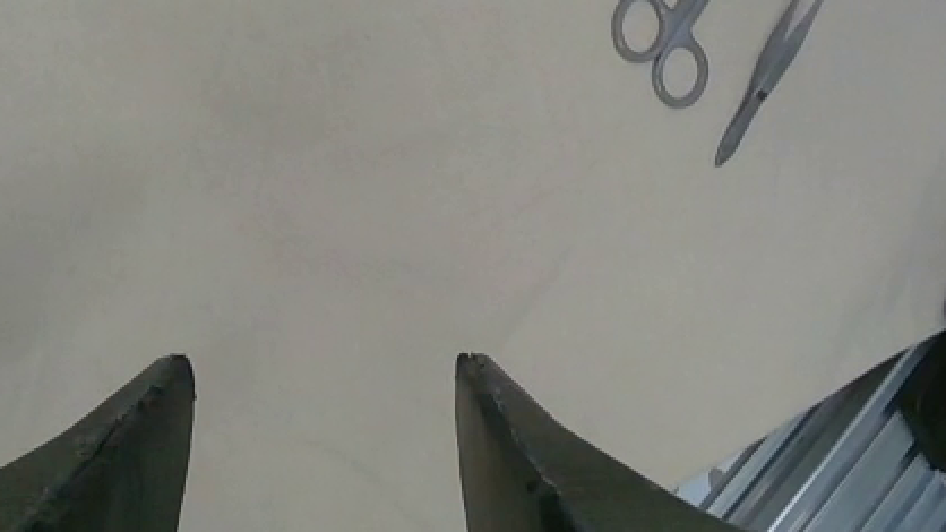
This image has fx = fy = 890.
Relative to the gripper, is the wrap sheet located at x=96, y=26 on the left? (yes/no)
Yes.
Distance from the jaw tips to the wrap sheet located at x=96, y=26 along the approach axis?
Roughly 13.3 cm ahead of the tips.
